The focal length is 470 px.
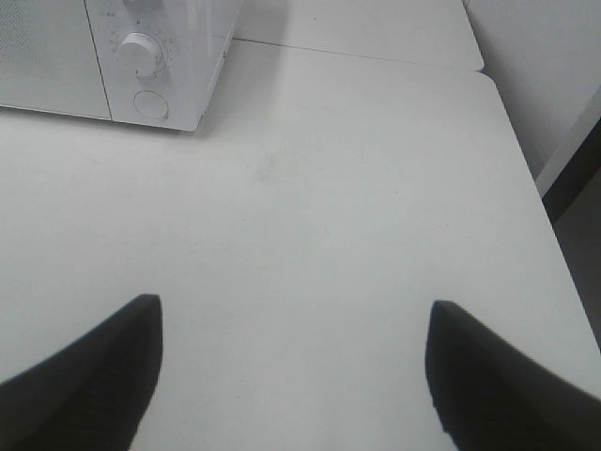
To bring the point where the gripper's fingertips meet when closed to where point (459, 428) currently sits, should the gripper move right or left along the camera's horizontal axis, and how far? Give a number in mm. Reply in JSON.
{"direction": "right", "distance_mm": 34}

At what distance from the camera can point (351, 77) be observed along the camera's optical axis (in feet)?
2.10

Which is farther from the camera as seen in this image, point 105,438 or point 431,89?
point 431,89

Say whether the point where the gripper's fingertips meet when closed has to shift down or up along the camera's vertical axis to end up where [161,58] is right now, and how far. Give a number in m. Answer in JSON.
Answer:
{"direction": "up", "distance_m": 0.175}

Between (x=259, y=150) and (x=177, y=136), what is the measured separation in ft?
0.31

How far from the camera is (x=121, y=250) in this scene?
1.376 ft

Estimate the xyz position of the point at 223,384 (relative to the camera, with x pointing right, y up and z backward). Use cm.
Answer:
(-5.7, -12.9, -34.6)

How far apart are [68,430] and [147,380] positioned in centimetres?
3.9

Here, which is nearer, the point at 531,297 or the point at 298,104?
the point at 531,297

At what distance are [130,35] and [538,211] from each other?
0.45 meters

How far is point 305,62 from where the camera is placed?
2.154 ft

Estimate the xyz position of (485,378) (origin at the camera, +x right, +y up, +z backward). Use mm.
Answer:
(36, -34, -94)

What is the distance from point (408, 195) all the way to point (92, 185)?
1.056 feet

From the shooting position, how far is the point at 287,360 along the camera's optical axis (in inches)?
14.23

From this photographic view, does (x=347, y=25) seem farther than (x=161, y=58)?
Yes

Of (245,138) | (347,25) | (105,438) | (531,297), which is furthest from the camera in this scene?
(347,25)

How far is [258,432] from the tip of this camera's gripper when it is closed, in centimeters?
24.0

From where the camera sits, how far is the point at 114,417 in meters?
0.09

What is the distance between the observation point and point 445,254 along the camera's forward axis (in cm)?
44.8

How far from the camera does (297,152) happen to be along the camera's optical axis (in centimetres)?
52.9

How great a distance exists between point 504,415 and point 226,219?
38.4cm

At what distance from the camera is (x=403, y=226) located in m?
0.47

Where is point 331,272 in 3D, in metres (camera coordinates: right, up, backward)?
(0.027, -0.058, -0.421)

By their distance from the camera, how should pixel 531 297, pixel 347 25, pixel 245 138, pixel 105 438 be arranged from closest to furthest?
pixel 105 438 < pixel 531 297 < pixel 245 138 < pixel 347 25

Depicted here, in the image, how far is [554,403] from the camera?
0.08 metres

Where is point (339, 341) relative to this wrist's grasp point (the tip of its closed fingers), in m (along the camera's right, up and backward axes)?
(0.031, -0.075, -0.256)

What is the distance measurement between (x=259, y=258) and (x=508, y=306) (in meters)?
0.22
